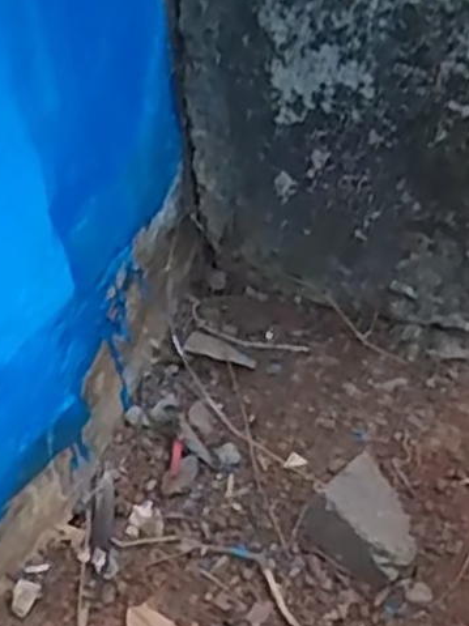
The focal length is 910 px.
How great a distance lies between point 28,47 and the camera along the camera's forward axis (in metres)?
0.572

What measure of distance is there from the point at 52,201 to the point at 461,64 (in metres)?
0.298

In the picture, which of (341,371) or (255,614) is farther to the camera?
(341,371)

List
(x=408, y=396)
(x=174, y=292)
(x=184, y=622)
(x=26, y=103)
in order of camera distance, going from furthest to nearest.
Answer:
(x=174, y=292) → (x=408, y=396) → (x=184, y=622) → (x=26, y=103)

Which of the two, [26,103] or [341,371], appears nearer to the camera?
[26,103]

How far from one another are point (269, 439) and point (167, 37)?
1.083 feet

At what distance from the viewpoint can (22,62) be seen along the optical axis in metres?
0.571

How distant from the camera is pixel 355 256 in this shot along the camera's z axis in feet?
2.575

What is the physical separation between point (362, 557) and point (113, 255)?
11.80 inches

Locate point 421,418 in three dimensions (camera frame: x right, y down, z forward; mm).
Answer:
(152, 86, 729)

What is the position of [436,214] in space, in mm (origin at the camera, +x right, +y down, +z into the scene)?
(162, -78, 727)

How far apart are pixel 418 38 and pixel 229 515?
37.4 cm

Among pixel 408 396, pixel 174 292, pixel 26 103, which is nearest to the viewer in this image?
pixel 26 103

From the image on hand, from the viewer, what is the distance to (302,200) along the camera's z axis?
77.6 cm

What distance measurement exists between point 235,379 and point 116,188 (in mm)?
187

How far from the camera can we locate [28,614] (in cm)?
64.5

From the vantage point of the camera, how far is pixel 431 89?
660mm

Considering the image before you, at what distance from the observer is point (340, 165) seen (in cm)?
73.7

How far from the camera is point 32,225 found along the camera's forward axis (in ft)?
1.997

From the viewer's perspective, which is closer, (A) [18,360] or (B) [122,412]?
(A) [18,360]

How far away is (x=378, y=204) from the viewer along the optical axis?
0.743 m

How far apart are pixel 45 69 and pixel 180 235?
0.839ft

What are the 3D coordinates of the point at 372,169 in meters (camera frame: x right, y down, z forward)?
(0.110, -0.114, 0.726)
